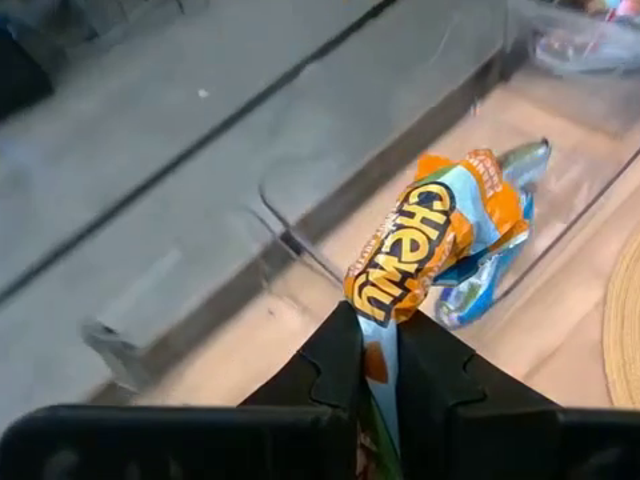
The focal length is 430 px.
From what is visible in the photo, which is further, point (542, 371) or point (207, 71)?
point (207, 71)

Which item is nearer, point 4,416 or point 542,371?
point 542,371

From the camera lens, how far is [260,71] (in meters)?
2.122

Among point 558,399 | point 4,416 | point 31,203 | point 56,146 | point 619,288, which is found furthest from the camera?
point 56,146

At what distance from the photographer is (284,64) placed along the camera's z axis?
211.9 centimetres

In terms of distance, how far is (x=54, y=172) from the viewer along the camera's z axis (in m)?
1.946

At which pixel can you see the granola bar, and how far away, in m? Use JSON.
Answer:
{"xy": [438, 254], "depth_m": 0.093}

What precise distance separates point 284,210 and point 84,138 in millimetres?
2044

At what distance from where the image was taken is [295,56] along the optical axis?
7.026 feet

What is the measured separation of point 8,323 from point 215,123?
1.130 meters

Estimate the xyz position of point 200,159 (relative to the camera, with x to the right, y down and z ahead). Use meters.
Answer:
(-0.505, -0.340, 1.819)

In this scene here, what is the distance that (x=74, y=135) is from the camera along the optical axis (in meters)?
2.088

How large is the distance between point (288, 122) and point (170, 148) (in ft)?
1.764

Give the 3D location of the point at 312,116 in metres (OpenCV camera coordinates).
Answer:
(-0.033, -0.529, 1.857)

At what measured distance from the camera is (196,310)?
355 mm

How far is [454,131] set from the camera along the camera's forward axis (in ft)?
1.438

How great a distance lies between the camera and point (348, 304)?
0.101 metres

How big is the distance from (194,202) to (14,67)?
55.03 inches
